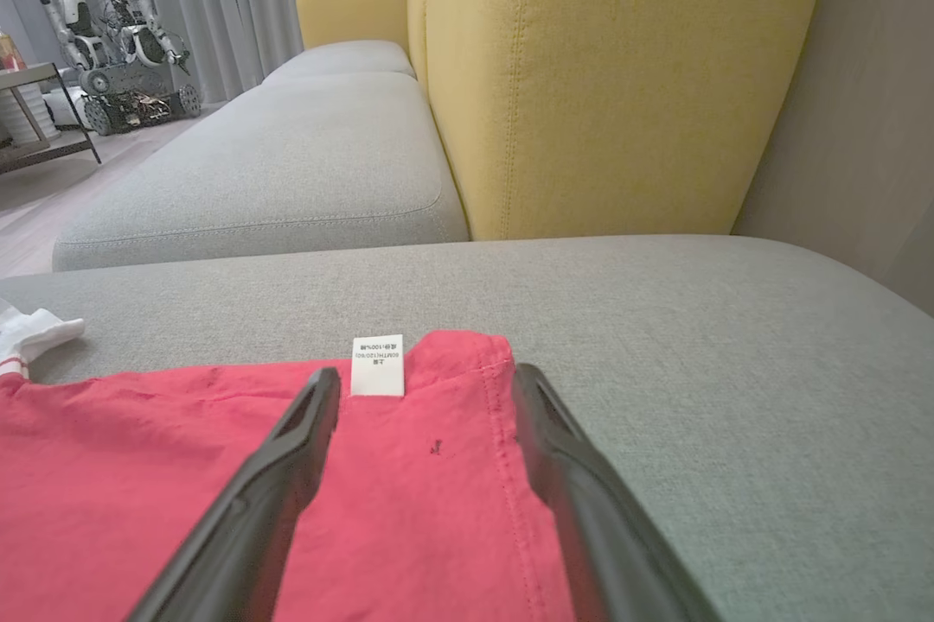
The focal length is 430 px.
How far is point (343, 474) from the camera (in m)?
0.177
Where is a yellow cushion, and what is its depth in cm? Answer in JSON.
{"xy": [601, 113], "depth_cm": 40.7}
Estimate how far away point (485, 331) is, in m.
0.252
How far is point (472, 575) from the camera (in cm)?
14.5
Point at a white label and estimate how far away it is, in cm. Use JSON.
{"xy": [377, 365], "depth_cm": 21.3}
